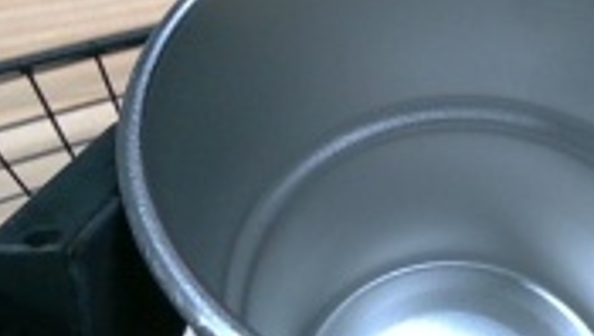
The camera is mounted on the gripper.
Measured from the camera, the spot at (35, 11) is 25.8 cm away.
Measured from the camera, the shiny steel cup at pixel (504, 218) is 12.2 cm away.
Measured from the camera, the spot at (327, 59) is 9.9 cm away.
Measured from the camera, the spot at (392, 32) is 9.9 cm away.
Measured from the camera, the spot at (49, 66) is 15.1 cm away.
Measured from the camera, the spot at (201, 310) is 5.6 cm away.
